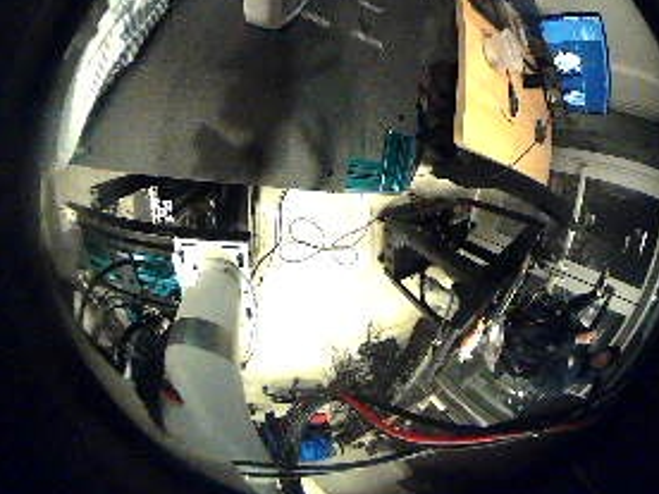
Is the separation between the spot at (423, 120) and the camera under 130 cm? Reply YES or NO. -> YES
